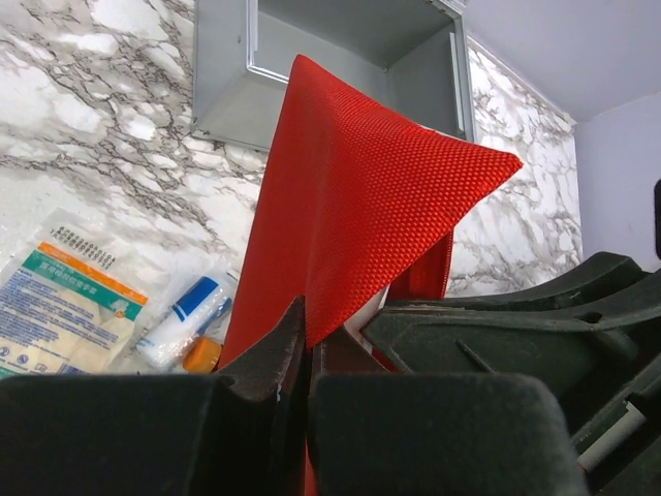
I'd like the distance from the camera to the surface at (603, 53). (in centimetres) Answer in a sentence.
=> The distance from the camera to the surface at (603, 53) is 70.0 cm.
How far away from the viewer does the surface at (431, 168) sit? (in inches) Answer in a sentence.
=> The camera sees the surface at (431, 168) at a depth of 3.8 in.
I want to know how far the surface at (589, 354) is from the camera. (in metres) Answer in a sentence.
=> The surface at (589, 354) sits 0.150 m from the camera.
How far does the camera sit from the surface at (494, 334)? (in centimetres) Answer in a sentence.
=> From the viewpoint of this photo, the surface at (494, 334) is 15.2 cm away.
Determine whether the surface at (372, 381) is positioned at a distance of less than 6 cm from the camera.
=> yes
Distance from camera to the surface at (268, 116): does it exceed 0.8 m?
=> no
